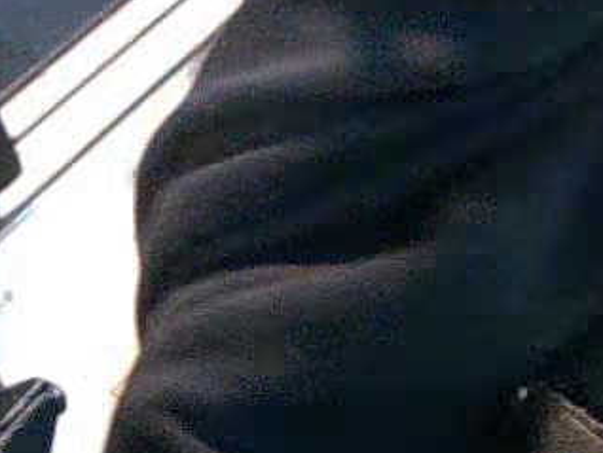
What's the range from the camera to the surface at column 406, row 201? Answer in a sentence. Along the camera's viewing axis, the surface at column 406, row 201 is 104 millimetres out.
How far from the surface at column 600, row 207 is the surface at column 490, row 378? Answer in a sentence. The distance separating the surface at column 490, row 378 and the surface at column 600, row 207 is roughly 26 millimetres.
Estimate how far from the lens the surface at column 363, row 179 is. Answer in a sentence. The camera is separated from the surface at column 363, row 179 by 104 millimetres.
